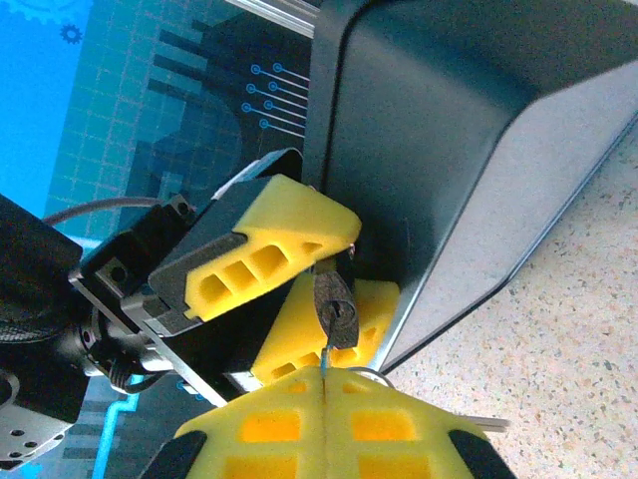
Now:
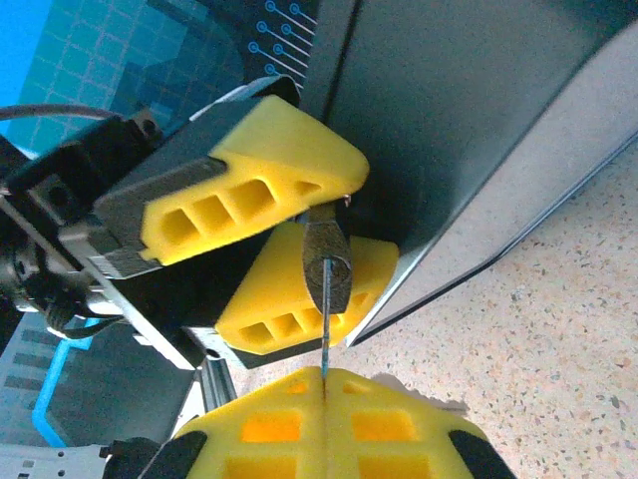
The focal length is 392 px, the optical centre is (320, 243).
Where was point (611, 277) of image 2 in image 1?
[586, 261]
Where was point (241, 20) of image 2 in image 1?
[232, 86]
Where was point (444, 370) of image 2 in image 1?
[465, 368]
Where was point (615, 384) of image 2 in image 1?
[605, 350]
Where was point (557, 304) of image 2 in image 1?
[548, 291]
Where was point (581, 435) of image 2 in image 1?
[587, 400]
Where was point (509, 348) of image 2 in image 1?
[516, 337]
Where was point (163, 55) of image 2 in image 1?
[168, 129]
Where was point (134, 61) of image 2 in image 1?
[143, 139]
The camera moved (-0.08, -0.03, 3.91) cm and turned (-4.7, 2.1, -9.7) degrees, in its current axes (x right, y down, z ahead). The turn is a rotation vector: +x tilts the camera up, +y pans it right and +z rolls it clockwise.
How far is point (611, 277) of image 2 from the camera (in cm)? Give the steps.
Same point in image 1: (586, 261)
Lens distortion: small
Without the rotation = (586, 261) rotated by (4.7, -2.1, 9.7) degrees = (560, 271)
Shift in x = 560 − 611 = -51 px
Pixels from centre = 560 − 320 = 240 px
Depth = (focal length × move right − pixels from centre × move ahead) / shift = (392 × (-0.08) − 240 × 3.91) / (-51) = (-31.36 − 938.4) / (-51) = -969.76 / (-51) = 19.0 cm
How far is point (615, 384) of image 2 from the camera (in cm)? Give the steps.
Same point in image 1: (605, 350)
Lens distortion: small
Without the rotation = (605, 350) rotated by (4.7, -2.1, 9.7) degrees = (559, 357)
Shift in x = 559 − 615 = -56 px
Pixels from centre = 559 − 320 = 239 px
Depth = (focal length × move right − pixels from centre × move ahead) / shift = (392 × (-0.08) − 239 × 3.91) / (-56) = (-31.36 − 934.49) / (-56) = -965.85 / (-56) = 17.2 cm
